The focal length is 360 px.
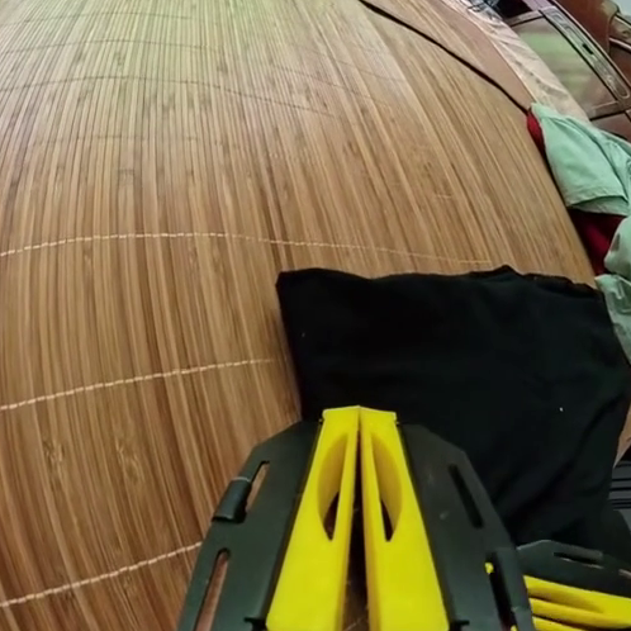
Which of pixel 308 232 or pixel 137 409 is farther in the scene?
pixel 308 232

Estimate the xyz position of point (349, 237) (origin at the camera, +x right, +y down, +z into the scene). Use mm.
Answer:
(19, -46, 212)

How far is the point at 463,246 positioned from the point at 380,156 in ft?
0.309

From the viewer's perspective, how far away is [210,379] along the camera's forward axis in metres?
0.138

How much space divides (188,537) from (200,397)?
0.174 ft

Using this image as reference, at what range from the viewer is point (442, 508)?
0.072 m

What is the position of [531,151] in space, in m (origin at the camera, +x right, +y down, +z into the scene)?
(0.354, -0.309, 0.536)

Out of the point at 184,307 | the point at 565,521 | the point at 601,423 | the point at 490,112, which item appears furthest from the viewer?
the point at 490,112

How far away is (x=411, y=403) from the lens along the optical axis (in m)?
0.170

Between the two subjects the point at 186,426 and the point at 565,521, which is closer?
the point at 186,426

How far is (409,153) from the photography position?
29.2 cm

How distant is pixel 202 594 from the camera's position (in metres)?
0.055

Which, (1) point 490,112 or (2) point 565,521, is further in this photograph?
(1) point 490,112

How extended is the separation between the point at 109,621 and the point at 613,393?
46.4cm

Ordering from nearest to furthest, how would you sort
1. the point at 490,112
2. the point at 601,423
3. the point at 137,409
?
1. the point at 137,409
2. the point at 601,423
3. the point at 490,112

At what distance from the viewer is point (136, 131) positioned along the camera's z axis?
170 millimetres

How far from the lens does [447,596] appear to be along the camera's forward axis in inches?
2.00

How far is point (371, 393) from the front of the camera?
0.161m

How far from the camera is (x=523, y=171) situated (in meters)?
0.458

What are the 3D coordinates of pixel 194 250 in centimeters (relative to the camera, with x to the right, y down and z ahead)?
(-5.3, -3.1, 15.8)

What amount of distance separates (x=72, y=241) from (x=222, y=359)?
8.2 centimetres

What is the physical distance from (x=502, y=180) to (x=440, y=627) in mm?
455

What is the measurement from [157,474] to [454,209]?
0.944ft
